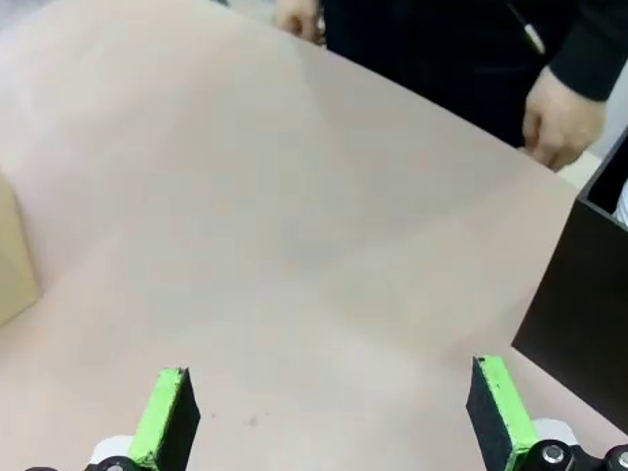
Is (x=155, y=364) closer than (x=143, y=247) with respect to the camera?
Yes

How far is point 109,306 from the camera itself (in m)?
0.357

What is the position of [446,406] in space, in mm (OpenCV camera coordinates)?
(80, 103, 281)

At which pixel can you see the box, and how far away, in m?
[621,321], 0.203 m

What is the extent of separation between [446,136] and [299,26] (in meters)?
0.341

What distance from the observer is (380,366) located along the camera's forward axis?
0.996 feet

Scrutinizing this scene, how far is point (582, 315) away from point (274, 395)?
7.40 inches

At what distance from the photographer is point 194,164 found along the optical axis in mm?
441

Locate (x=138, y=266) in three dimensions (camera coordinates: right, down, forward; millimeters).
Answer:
(-140, 24, 378)

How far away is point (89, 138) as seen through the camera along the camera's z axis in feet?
1.623

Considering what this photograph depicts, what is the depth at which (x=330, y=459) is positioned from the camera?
0.271 metres

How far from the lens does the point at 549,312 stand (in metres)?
0.244

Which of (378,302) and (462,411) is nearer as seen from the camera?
(462,411)

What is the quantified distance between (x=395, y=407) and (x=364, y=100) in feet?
0.973

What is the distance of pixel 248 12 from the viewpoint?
251.5 cm

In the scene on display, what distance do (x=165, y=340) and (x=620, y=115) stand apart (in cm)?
202.0

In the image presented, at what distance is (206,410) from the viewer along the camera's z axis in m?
0.299

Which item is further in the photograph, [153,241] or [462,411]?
[153,241]
